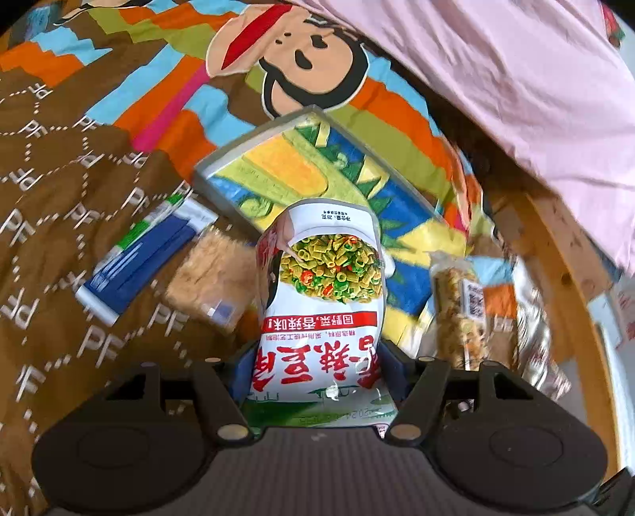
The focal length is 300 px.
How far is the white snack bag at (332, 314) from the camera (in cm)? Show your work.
Physical size ≈ 6.1 cm
Opposite edges: (259, 312), (383, 317)
Size in the image = √((383 − 259)² + (317 − 312)²) = 124 px
Depth = focal length × physical size / size in the image = 300 × 6.1 / 124 = 14.8 cm
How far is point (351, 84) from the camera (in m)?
0.457
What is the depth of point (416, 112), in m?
0.505
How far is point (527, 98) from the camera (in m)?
0.422
